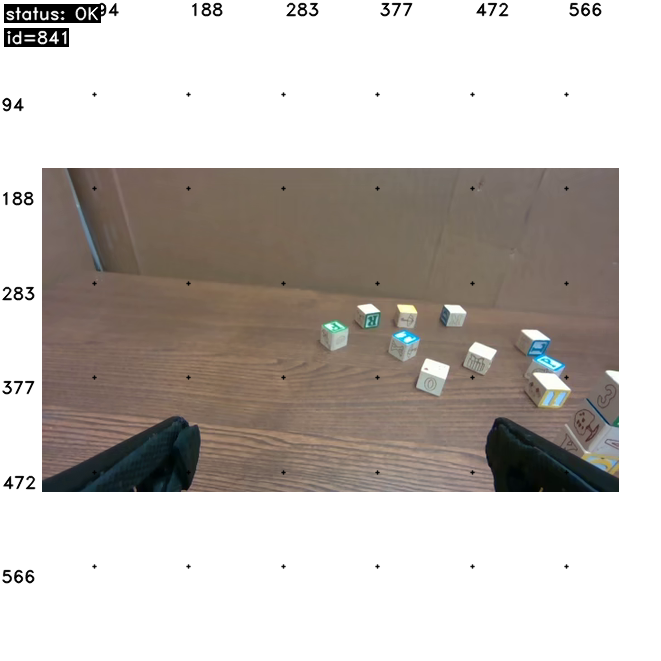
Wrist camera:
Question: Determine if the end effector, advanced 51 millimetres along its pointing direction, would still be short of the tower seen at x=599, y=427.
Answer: Yes.

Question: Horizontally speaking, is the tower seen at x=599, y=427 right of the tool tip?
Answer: Yes.

